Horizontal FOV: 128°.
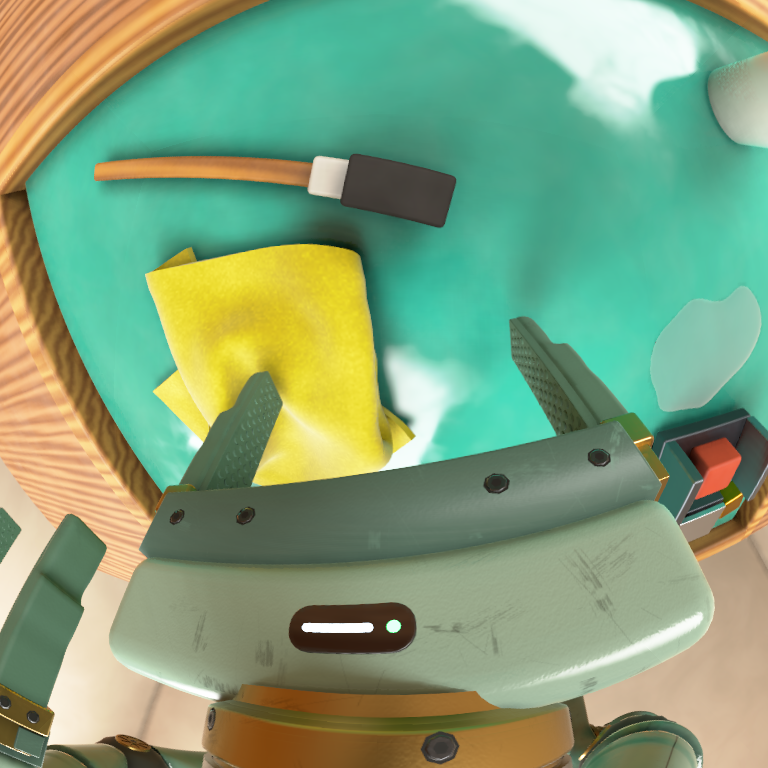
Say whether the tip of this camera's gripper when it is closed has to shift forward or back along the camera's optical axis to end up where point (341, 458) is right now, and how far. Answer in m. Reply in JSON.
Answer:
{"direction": "forward", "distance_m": 0.020}

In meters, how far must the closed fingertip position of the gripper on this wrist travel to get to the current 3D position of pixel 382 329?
0.024

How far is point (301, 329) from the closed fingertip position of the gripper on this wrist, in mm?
44

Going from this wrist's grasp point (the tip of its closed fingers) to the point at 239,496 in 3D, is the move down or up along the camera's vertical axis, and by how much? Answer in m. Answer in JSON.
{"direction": "down", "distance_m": 0.034}

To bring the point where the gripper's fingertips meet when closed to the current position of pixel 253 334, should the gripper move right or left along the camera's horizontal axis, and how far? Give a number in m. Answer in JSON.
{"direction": "left", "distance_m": 0.062}

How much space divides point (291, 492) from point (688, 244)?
21.8 centimetres

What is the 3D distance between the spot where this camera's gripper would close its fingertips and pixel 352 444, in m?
0.042

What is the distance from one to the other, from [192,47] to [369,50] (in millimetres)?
95

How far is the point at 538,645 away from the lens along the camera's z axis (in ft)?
0.104

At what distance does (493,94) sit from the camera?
0.349 ft

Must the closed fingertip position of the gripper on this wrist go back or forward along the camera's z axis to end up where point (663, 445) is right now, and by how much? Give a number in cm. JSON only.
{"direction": "forward", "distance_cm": 2.1}

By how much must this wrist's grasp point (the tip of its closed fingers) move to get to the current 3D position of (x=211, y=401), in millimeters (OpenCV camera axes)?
(-88, 18, 3)

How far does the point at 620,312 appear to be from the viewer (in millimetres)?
150

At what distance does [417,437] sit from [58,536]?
0.187m

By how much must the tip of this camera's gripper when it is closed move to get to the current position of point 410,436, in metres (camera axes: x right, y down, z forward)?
(0.013, 0.038, 0.035)

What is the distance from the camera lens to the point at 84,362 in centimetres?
19.7

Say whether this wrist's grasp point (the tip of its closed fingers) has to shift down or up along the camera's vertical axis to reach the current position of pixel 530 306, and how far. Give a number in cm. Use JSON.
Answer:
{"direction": "up", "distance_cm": 2.9}

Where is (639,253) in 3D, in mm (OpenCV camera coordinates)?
(131, -67, 133)

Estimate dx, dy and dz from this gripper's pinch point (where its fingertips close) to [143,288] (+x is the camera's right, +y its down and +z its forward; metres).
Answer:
(-0.146, -0.048, 0.012)

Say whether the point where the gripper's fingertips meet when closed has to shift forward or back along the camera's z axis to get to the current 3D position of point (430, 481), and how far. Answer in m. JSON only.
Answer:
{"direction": "back", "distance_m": 0.091}
